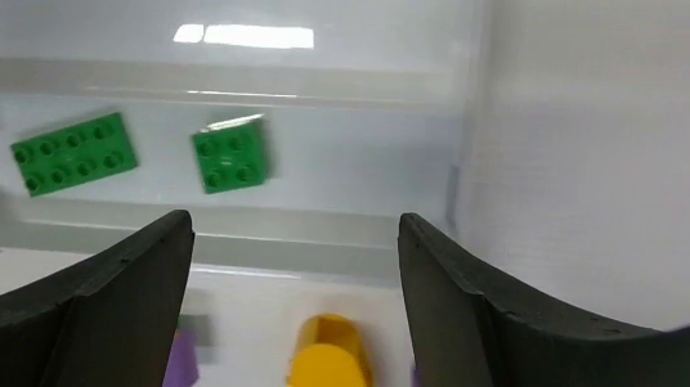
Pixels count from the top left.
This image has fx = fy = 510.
After turning this image 90 degrees to the right, is the green lego near column 83, row 153 in the bottom or top half?

top

To set a sponge in the same half of the image as the purple lego near column 182, row 365, should the robot put it in the right or left half?

left

After spinning the image half a turn, is the purple lego near column 182, row 365 on the right-hand side?

yes

Reading the picture upward from its lower edge, which comes last, the purple lego near column 182, row 365 or the green lego near column 83, row 153?

the green lego

Were the photo printed and hung upside down on a wall, which of the purple lego near column 182, row 365 or the green lego near column 83, row 153 would be seen nearer the floor?

the green lego

